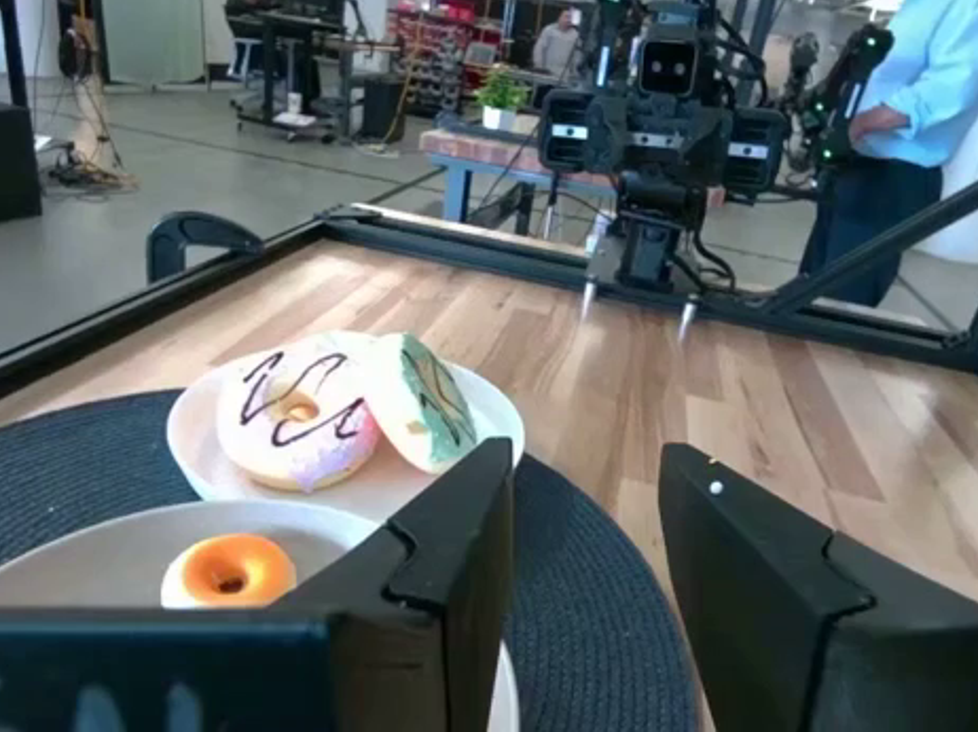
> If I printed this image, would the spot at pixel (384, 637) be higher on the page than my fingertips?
no
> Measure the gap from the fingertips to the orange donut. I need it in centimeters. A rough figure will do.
22cm
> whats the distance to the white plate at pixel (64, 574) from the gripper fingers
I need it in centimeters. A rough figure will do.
25cm
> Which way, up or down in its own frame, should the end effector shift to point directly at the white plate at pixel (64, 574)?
down
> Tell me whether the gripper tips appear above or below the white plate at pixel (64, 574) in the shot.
above
